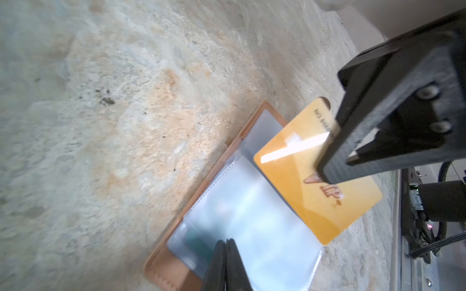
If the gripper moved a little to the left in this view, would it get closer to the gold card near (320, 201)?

no

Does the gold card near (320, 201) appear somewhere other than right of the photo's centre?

no

